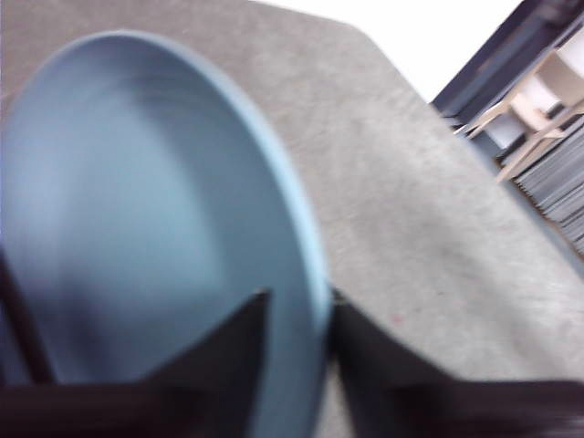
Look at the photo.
the blue plate at [138, 229] depth from viewpoint	18.5 cm
the spot at [177, 314] depth from viewpoint	17.7 cm
the spot at [426, 78] depth from viewpoint	133.1 cm
the spot at [407, 411] depth from viewpoint	6.7 cm
the spot at [168, 237] depth from viewpoint	17.9 cm
the spot at [507, 234] depth from viewpoint	65.8 cm
direct distance the blue plate at [138, 229]–the spot at [168, 237]	1.6 cm
